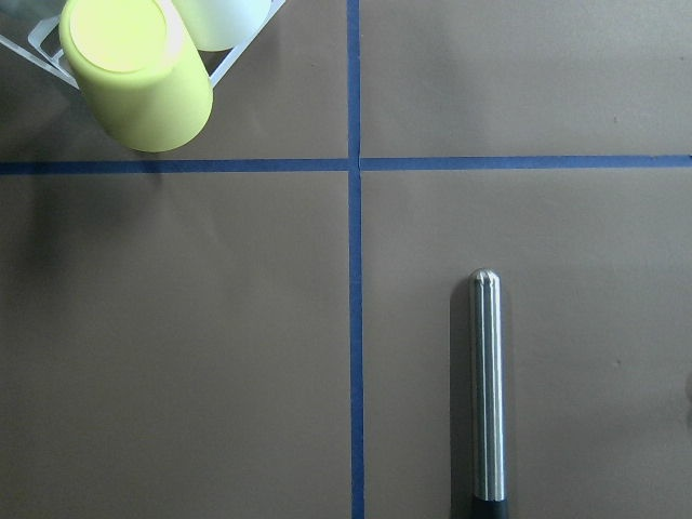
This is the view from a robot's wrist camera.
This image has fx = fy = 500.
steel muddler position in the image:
(487, 390)
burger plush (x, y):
can't see any burger plush
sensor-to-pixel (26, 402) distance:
39.3 cm
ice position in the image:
no ice in view
